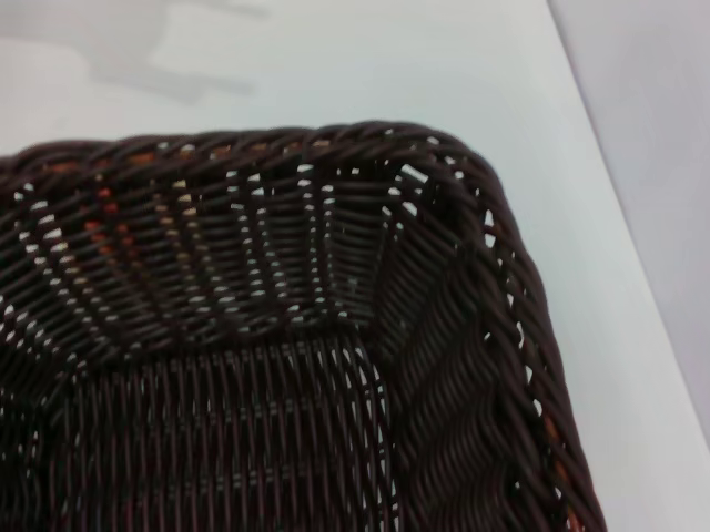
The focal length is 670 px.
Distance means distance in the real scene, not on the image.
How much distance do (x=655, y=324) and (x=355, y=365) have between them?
0.162 metres

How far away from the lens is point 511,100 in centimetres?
43.1

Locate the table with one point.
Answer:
(366,67)

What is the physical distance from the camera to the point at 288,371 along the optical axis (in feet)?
1.139

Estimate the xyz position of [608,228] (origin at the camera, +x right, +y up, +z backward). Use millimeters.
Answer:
(141, 22, -388)

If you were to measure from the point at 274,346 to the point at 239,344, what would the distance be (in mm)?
18

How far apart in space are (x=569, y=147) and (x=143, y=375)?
0.280 metres

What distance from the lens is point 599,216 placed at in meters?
0.391

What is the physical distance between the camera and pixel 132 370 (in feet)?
1.112

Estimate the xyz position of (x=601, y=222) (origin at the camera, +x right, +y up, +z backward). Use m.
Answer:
(0.138, 0.026, -0.390)

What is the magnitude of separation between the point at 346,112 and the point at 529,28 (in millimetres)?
147

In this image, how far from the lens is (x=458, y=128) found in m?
0.416

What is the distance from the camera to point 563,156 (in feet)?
1.353

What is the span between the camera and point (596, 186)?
15.81 inches

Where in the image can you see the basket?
(334, 334)

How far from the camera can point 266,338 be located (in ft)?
1.161
